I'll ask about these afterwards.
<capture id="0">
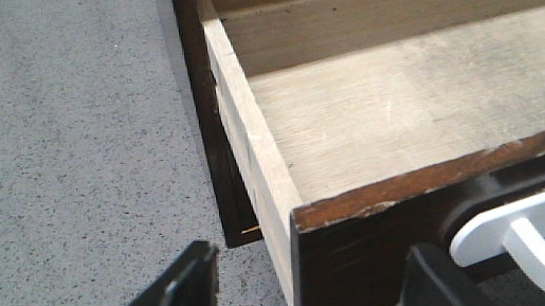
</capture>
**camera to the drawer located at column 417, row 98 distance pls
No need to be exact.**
~306 mm

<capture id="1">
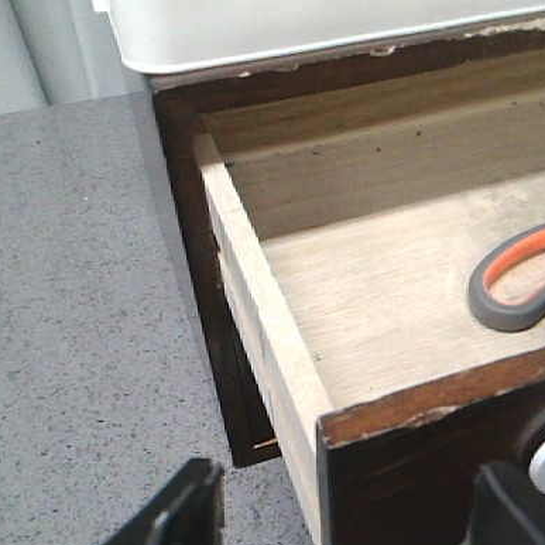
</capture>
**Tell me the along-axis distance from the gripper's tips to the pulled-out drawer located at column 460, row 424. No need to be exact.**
~43 mm

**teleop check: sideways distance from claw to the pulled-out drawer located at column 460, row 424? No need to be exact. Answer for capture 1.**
27 mm right

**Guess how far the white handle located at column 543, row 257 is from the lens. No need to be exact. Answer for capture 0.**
~174 mm

